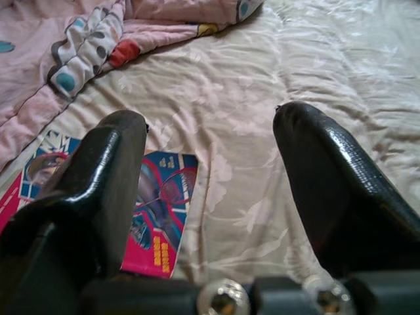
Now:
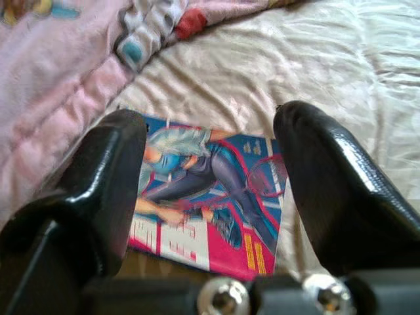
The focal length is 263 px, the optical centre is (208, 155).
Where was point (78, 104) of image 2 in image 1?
[11, 131]
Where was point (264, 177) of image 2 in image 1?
[175, 187]
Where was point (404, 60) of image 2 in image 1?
[310, 79]
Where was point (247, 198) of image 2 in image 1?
[159, 206]
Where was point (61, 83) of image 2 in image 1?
out of view
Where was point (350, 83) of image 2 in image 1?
[262, 101]
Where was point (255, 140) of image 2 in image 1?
[169, 156]
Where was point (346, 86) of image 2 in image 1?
[258, 104]
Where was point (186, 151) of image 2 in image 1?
hidden
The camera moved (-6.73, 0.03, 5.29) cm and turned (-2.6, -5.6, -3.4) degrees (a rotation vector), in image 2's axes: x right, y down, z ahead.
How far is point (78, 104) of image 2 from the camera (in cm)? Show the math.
Same point in image 1: (11, 131)
Lens distortion: small
With the camera's turn undone = (11, 131) rotated by (2.6, 5.6, 3.4) degrees = (49, 111)
Disparity in x = 49 - 78 = -29 px
Pixels from centre = 49 - 208 = -159 px
Depth = (focal length * move right - pixels from centre * move ahead) / disparity = (263 * (-6.73) - (-159) * 5.29) / (-29) = (-1769.99 - (-841.11)) / (-29) = -928.88 / (-29) = 32.0 cm
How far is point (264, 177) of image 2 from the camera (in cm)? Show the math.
Same point in image 1: (175, 187)
Lens distortion: small
With the camera's turn undone = (175, 187) rotated by (2.6, 5.6, 3.4) degrees = (199, 174)
Disparity in x = 199 - 264 = -65 px
Pixels from centre = 199 - 208 = -9 px
Depth = (focal length * move right - pixels from centre * move ahead) / disparity = (263 * (-6.73) - (-9) * 5.29) / (-65) = (-1769.99 - (-47.61)) / (-65) = -1722.38 / (-65) = 26.5 cm
